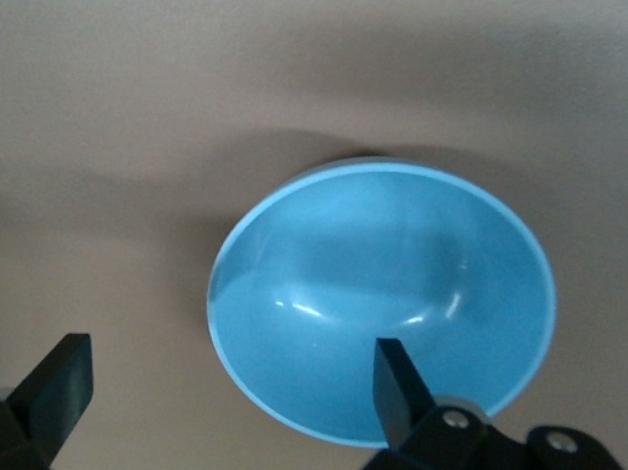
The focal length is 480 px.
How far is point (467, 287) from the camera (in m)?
0.227
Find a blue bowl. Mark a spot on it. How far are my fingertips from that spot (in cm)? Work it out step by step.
Where the fingertips would meet: pixel (233, 363), depth ≈ 16.4 cm
Blue bowl: pixel (383, 294), depth ≈ 24.3 cm
Ahead = object depth − fingertip depth = 24.3 − 16.4 = 7.9 cm
Right of the fingertips ≈ 7.1 cm
Down from the fingertips ≈ -0.5 cm
Total distance = √(ahead² + right² + down²) = √(7.9² + 7.1² + (-0.5)²) = 10.6 cm
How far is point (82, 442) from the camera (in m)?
0.318
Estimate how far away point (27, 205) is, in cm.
25.7
